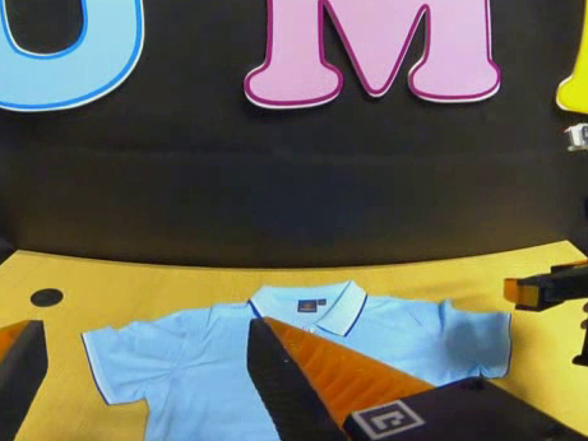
**I want the one farther from the camera, the surface at (x=499, y=151) or the surface at (x=325, y=26).
A. the surface at (x=499, y=151) B. the surface at (x=325, y=26)**
A

**Guess how far the surface at (x=249, y=437) is from the lens.
A. 36.8 cm B. 57.5 cm C. 90.1 cm**
A

**Please identify which of the surface at (x=305, y=172) and the surface at (x=89, y=36) is nearest the camera.
A. the surface at (x=305, y=172) B. the surface at (x=89, y=36)**
B

**what depth is the surface at (x=153, y=114) at
A. 88.0 cm B. 23.1 cm C. 171.7 cm D. 45.1 cm**
D

**Taking 20 cm as the threshold, is the surface at (x=246, y=120) beyond it from the camera?
A. No B. Yes**
B

**How far off is the surface at (x=89, y=36) from the surface at (x=325, y=26)?
A. 15.7 cm B. 5.2 cm C. 9.1 cm D. 27.3 cm**
D

